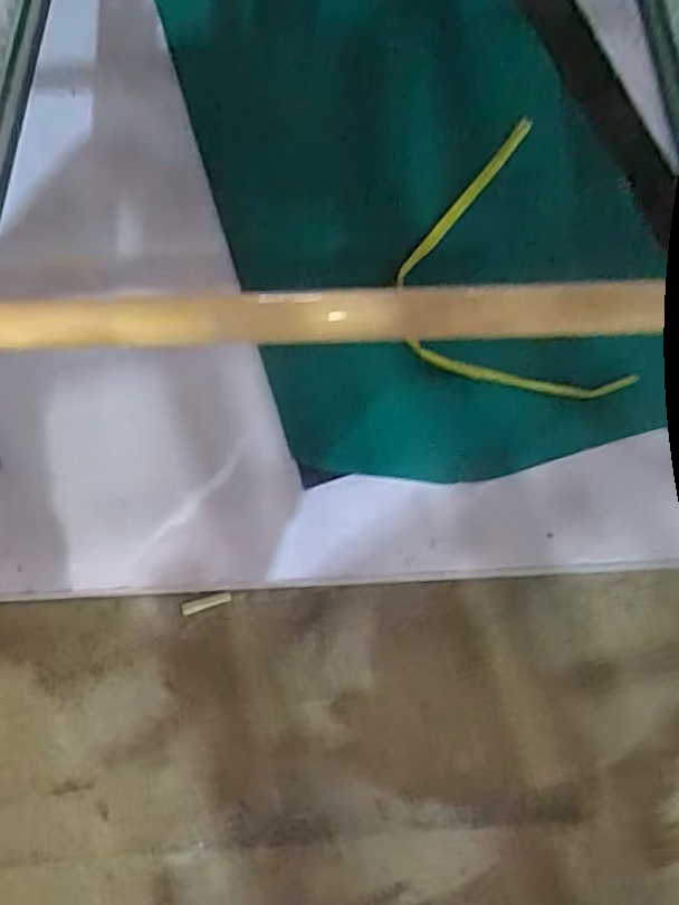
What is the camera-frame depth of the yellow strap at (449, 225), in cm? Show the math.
Edge pixels: (520, 119), (630, 386)
True size parallel to the image plane: about 27.3 cm
Apparent size = sqrt((630 - 520)^2 + (386 - 119)^2) = 289 px
Focal length: about 710 px
Depth = focal length * true size / apparent size = 710 * 27.3 / 289 = 67.1 cm
